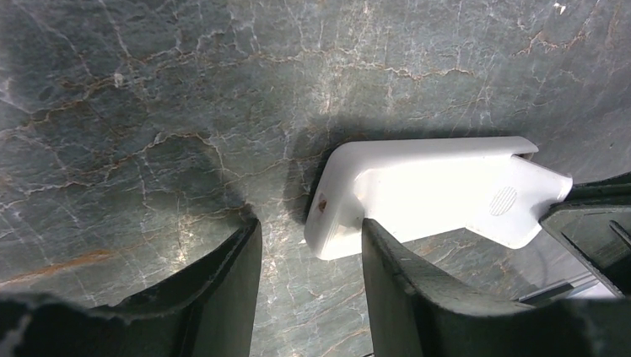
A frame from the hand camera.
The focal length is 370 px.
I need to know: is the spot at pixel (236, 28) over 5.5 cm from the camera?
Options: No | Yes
Yes
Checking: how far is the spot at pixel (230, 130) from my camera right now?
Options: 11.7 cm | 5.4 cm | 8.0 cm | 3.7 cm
11.7 cm
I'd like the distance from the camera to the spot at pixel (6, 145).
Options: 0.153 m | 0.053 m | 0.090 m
0.090 m
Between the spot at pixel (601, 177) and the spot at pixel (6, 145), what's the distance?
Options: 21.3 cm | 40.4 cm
40.4 cm
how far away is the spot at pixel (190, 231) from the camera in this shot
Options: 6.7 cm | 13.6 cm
13.6 cm
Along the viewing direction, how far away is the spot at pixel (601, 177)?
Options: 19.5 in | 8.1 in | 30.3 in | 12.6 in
12.6 in
